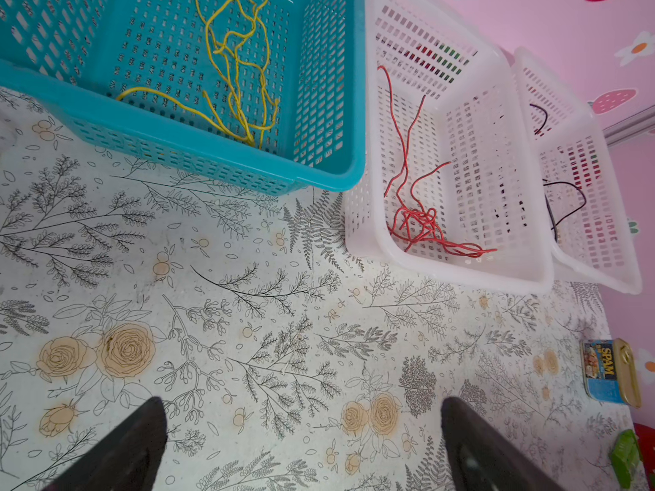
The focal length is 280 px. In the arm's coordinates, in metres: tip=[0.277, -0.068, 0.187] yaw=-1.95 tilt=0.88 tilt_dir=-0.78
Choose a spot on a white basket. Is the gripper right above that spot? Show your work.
White basket: at (485, 192)
Going straight down, the gripper lands at: (216, 376)
Error right in the image ≈ 0.341 m
Error up in the image ≈ 0.217 m
Image right, in the arm's axes = (cos(yaw), sin(yaw)) = (cos(-1.95), sin(-1.95)) = (-0.370, -0.929)
Image up, in the arm's axes = (-sin(yaw), cos(yaw)) = (0.929, -0.370)
Move = error right × image right + error up × image up = 0.341 × (-0.370, -0.929) + 0.217 × (0.929, -0.370) = (0.075, -0.397) m
Goal = tip + move = (0.277, -0.068) + (0.075, -0.397) = (0.352, -0.465) m
Length of the move = √(0.075² + (-0.397)²) = 0.404 m
Lined up (within 0.02 m)? 0.404 ≥ 0.02, so no
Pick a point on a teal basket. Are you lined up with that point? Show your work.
Teal basket: at (69, 43)
Going straight down, the gripper lands at: (216, 376)
Error right in the image ≈ -0.142 m
Error up in the image ≈ 0.237 m
Image right, in the arm's axes = (cos(yaw), sin(yaw)) = (cos(-1.95), sin(-1.95)) = (-0.370, -0.929)
Image up, in the arm's axes = (-sin(yaw), cos(yaw)) = (0.929, -0.370)
Move = error right × image right + error up × image up = -0.142 × (-0.370, -0.929) + 0.237 × (0.929, -0.370) = (0.273, 0.044) m
Goal = tip + move = (0.277, -0.068) + (0.273, 0.044) = (0.550, -0.024) m
Length of the move = √(0.273² + 0.044²) = 0.277 m
Lined up (within 0.02 m)? 0.277 ≥ 0.02, so no
